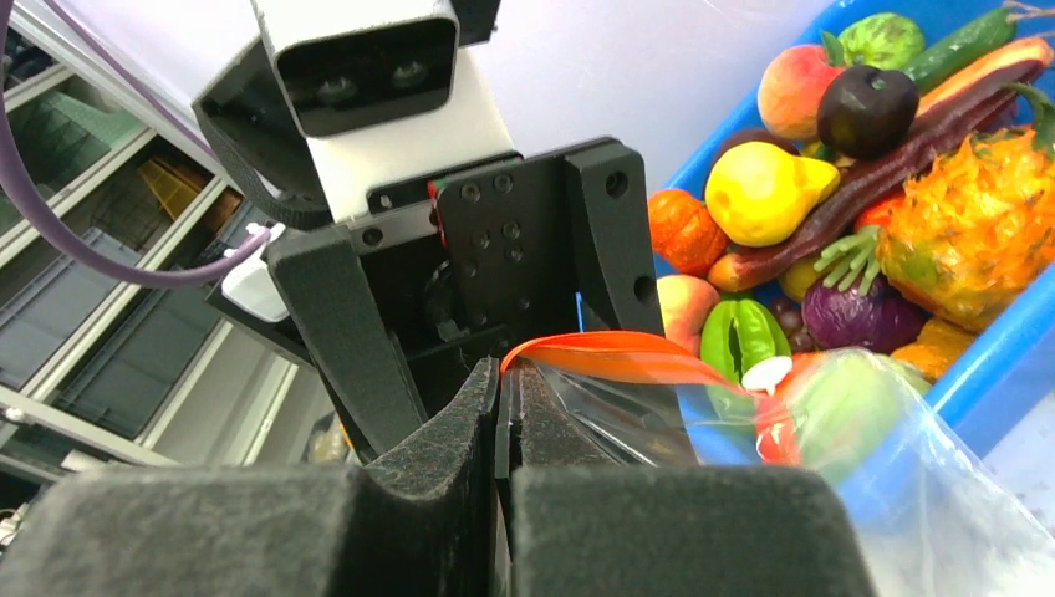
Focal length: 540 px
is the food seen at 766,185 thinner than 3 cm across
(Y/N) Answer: N
